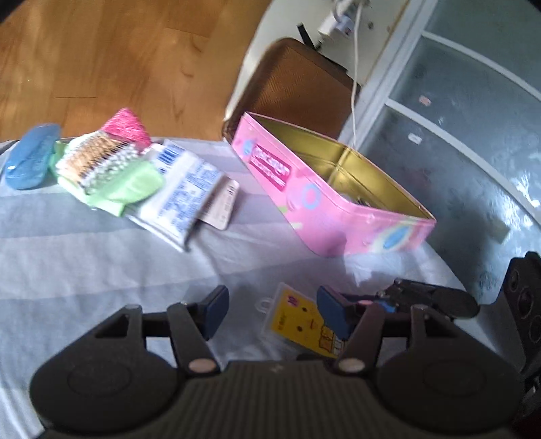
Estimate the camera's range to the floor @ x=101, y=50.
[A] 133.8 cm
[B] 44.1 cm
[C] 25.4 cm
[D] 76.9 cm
C
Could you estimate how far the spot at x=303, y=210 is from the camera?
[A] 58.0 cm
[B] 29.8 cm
B
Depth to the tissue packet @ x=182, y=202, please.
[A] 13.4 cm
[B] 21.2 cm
B
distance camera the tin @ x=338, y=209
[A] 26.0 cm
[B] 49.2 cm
A
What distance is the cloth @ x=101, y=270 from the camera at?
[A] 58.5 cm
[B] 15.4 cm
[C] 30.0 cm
B
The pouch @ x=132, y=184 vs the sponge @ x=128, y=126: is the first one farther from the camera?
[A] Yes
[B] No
B
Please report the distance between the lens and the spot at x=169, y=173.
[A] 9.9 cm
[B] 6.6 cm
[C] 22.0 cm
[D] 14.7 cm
C
